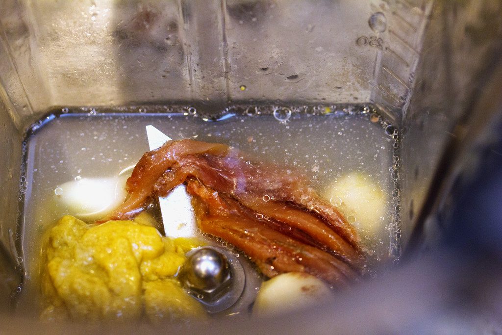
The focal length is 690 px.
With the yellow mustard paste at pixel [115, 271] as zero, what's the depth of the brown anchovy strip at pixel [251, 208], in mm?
by 30 mm
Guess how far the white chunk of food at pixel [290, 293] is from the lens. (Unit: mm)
182 mm from the camera.
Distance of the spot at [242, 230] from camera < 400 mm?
yes
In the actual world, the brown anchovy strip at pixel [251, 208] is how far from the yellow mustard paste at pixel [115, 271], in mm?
Around 49 mm.
